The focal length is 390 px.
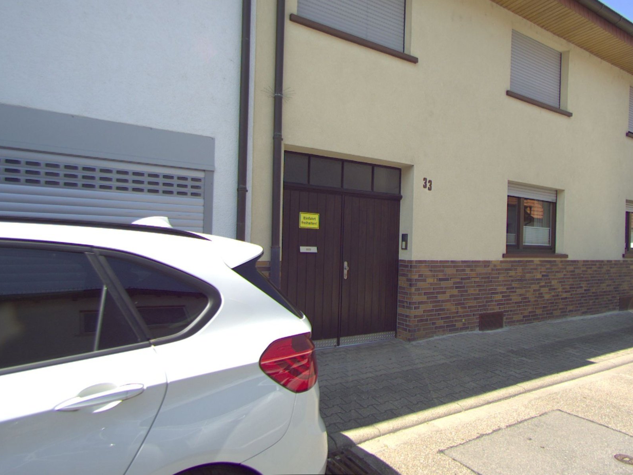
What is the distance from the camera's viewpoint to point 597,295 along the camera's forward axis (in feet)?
28.5

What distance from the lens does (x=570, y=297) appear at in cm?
808

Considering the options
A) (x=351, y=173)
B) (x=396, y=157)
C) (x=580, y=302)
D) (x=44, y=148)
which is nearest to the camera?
(x=44, y=148)

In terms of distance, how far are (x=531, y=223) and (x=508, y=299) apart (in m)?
2.19

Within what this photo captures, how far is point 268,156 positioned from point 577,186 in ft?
23.3

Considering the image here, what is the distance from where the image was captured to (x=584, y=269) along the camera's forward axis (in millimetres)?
8371

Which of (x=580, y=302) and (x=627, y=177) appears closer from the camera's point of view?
(x=580, y=302)

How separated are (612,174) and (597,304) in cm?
297

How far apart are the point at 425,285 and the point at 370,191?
6.06 feet

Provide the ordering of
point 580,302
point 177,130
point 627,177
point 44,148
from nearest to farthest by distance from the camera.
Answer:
1. point 44,148
2. point 177,130
3. point 580,302
4. point 627,177

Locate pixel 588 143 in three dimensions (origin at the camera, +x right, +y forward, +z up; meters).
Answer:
(5.99, 8.47, 1.99)

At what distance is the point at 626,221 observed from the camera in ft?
34.4

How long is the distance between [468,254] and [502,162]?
1.77 meters

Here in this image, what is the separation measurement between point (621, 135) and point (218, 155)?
978 centimetres

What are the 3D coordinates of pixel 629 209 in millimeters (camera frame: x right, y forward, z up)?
(8116, 9949, 708)

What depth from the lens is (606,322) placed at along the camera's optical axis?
750cm

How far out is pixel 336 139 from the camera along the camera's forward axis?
16.9 ft

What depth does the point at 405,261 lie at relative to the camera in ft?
19.2

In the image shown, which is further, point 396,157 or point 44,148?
point 396,157

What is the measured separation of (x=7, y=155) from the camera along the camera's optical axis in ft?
11.2

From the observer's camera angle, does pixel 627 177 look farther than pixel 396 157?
Yes

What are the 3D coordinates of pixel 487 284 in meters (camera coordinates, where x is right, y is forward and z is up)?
(2.98, 6.73, -0.79)

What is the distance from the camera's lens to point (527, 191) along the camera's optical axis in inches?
297
